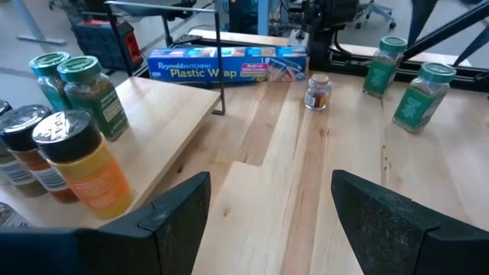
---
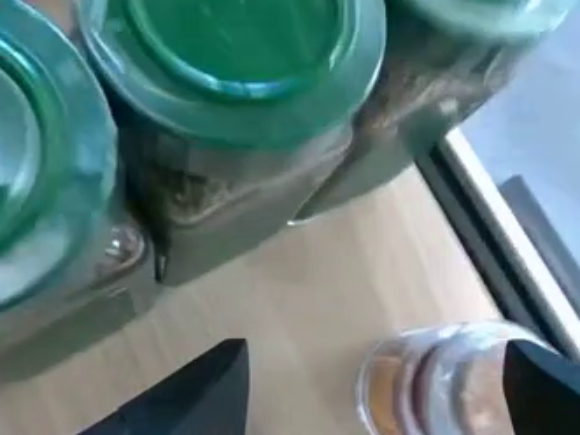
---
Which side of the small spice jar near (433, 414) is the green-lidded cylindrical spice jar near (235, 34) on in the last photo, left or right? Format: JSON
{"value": "left"}
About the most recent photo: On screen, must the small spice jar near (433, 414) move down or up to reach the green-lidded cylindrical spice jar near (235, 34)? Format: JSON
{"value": "up"}
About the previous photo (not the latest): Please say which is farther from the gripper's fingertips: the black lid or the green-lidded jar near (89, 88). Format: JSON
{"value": "green-lidded jar"}
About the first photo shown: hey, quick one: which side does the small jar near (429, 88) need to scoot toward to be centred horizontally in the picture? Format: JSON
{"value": "left"}
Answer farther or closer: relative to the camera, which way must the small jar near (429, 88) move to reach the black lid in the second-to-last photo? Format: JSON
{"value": "closer"}
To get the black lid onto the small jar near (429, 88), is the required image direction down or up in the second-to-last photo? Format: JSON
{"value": "up"}
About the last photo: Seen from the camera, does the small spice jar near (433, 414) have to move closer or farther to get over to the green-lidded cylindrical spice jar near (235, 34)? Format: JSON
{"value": "closer"}
